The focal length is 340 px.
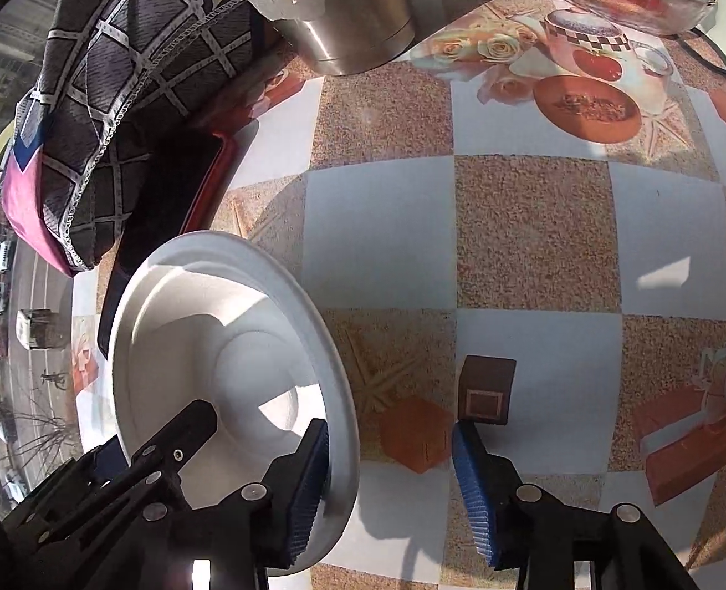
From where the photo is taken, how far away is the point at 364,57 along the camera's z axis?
0.522 ft

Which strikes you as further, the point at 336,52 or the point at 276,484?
the point at 336,52

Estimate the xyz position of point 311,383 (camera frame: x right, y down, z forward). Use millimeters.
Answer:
(-23, 39, 150)

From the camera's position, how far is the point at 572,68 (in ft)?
0.428

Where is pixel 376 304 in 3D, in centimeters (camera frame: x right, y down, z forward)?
(0.6, 0.4, 15.0)

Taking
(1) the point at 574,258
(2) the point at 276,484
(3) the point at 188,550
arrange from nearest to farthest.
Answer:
(3) the point at 188,550, (2) the point at 276,484, (1) the point at 574,258

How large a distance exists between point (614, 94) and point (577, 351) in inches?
5.50

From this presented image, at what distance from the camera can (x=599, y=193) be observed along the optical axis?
12.2 centimetres

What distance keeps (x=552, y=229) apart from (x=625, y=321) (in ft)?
0.166

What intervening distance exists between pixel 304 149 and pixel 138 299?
0.114 m

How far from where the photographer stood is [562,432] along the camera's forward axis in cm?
11.5

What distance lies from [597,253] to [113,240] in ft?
0.990

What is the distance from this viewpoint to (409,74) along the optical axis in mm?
161

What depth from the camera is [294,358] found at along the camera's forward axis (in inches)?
6.03

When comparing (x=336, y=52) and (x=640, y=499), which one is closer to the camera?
(x=640, y=499)

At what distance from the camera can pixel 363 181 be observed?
0.160 metres

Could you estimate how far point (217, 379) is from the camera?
16.7 centimetres

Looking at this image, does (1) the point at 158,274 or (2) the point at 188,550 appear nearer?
(2) the point at 188,550

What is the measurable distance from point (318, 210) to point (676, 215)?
0.176m

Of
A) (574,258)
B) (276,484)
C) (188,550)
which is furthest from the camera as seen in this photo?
(574,258)

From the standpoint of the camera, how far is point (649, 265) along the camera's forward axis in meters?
0.111

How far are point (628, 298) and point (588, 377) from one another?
3.9cm

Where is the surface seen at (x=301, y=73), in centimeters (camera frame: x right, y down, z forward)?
(-4.2, -14.5, 18.7)
